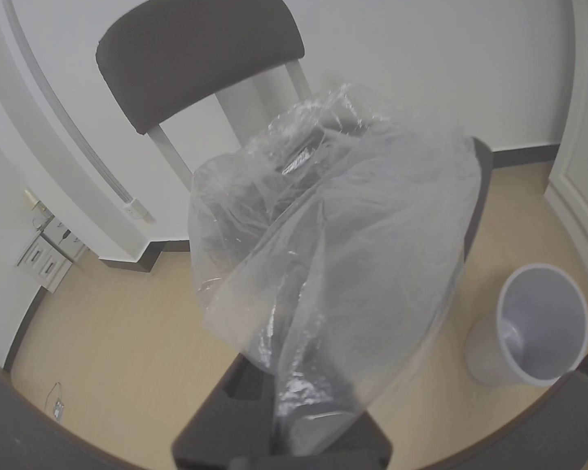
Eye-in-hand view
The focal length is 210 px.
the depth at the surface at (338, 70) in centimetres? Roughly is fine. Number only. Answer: 54
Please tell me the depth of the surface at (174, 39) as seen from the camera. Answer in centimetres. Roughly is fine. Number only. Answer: 21
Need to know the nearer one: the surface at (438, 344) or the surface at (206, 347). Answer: surface at (438, 344)
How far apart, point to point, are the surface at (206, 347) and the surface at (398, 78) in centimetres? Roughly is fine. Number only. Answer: 110
